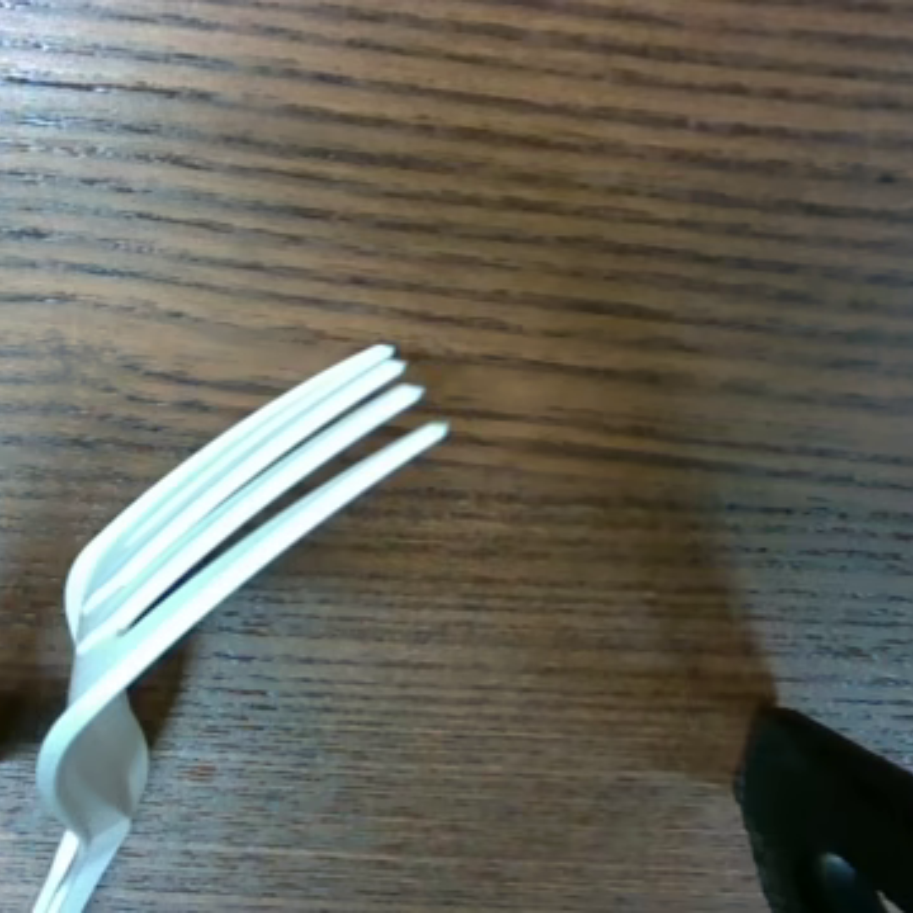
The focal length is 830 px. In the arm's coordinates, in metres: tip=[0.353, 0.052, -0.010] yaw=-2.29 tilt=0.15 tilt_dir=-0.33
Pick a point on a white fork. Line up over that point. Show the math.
White fork: pixel (285, 442)
Where the gripper would land: (355, 732)
Offset right in the image ≈ -0.008 m
Offset up in the image ≈ 0.036 m
Image right, in the arm's axes = (cos(yaw), sin(yaw)) = (cos(-2.29), sin(-2.29)) = (-0.659, -0.752)
Image up, in the arm's axes = (-sin(yaw), cos(yaw)) = (0.752, -0.659)
Move = offset right * image right + offset up * image up = -0.008 * (-0.659, -0.752) + 0.036 * (0.752, -0.659) = (0.032, -0.018) m
Goal = tip + move = (0.353, 0.052) + (0.032, -0.018) = (0.385, 0.034) m
Distance to move = sqrt(0.032^2 + (-0.018)^2) = 0.037 m
Lined up before moving (within 0.02 m)? 0.037 >= 0.02, so no
